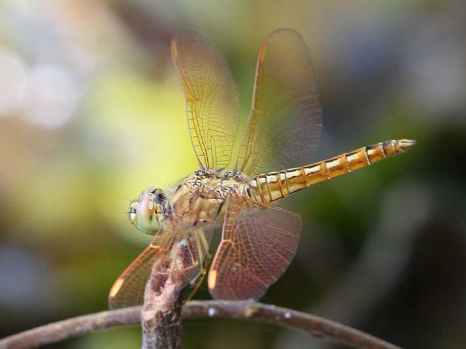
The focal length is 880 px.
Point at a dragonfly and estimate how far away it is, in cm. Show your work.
Location: (237, 175)
Opposite edges: (137, 304), (300, 36)
Size in the image = √((300 - 137)² + (304 - 36)²) = 314 px
Real size ≈ 3.4 cm
Distance from the camera = focal length · real size / size in the image = 880 · 3.4 / 314 = 9.5 cm
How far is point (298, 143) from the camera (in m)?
0.098
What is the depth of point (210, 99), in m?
0.098
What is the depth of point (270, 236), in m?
0.088
